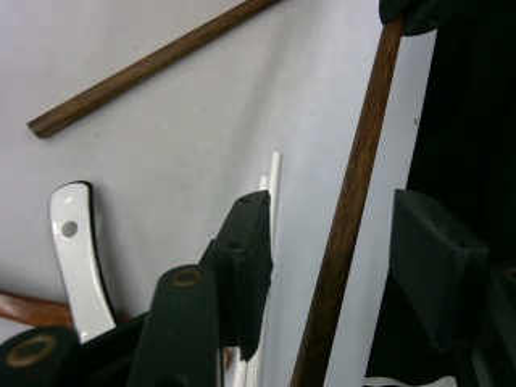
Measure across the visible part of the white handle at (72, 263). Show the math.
True span: about 1.3 cm
Edges: (59, 266), (96, 259)
Span in the image = sqrt((96 - 59)^2 + (266 - 259)^2) = 38 px
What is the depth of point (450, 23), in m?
0.23
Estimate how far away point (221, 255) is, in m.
0.07
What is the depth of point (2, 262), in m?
0.14
